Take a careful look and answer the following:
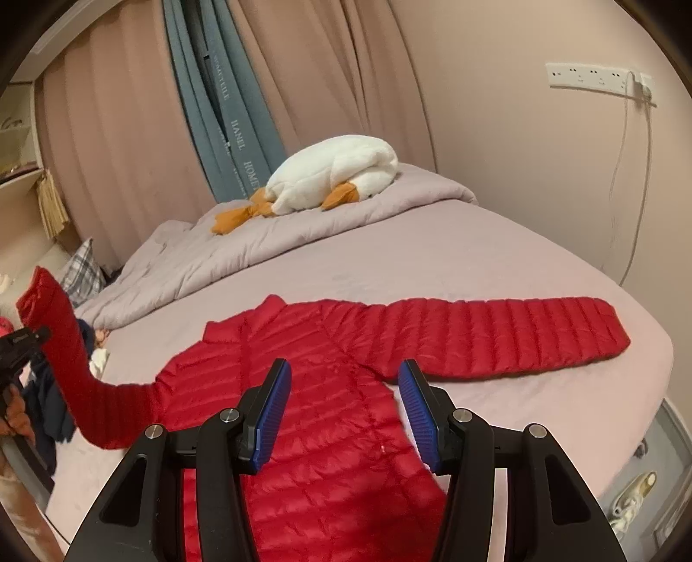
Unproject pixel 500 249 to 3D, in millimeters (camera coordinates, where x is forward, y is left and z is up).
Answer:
(497, -333, 103)

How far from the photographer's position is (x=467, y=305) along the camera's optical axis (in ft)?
1.215

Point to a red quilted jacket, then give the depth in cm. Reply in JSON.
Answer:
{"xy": [328, 389], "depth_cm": 32.6}

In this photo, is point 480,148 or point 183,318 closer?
point 183,318

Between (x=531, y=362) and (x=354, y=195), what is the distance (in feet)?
2.311

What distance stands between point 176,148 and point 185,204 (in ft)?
1.087

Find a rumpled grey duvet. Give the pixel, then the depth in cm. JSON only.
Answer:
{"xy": [268, 246], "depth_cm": 75.8}

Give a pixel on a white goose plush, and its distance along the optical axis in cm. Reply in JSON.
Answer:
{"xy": [333, 172], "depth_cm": 77.5}

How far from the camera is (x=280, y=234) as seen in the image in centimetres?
77.0

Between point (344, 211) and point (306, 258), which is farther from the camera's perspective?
point (344, 211)

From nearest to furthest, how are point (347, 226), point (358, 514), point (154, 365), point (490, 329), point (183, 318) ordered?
point (358, 514) < point (490, 329) < point (154, 365) < point (183, 318) < point (347, 226)

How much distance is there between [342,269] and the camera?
0.612 metres

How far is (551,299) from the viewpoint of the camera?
32.2 cm

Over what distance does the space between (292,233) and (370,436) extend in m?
0.641

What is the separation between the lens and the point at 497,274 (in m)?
0.439

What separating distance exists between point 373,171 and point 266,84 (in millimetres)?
842

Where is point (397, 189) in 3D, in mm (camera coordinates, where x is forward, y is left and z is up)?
(808, -171, 352)

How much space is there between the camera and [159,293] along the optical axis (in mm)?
730

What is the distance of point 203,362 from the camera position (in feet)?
1.417

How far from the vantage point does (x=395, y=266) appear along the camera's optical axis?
0.559 metres
